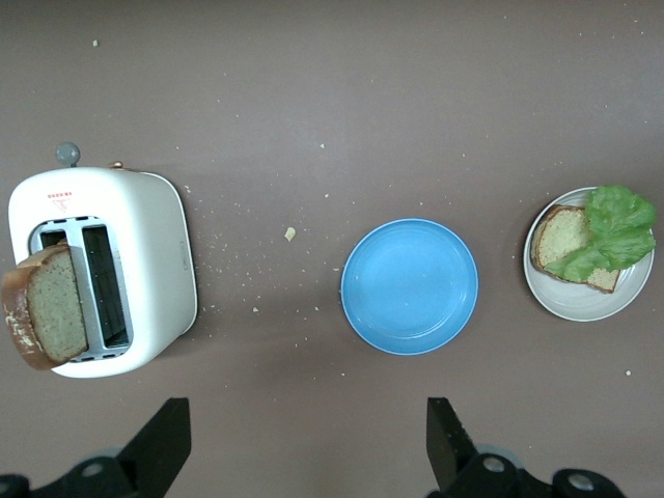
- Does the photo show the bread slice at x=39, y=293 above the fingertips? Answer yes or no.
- Yes.
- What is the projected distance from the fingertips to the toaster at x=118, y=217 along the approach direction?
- Something like 25.2 cm.
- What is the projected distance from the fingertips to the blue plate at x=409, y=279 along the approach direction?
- Something like 43.1 cm.
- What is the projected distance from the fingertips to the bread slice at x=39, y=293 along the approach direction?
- Something like 19.5 cm.
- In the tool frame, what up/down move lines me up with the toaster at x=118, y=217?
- The gripper should go 7.7 cm up.
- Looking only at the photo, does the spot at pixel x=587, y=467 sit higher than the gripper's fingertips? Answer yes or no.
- No.
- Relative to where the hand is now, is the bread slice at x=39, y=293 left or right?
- Easy: left.
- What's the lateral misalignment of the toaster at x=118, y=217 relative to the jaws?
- Roughly 21.2 cm left for the toaster at x=118, y=217.
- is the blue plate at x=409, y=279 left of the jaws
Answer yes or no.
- no
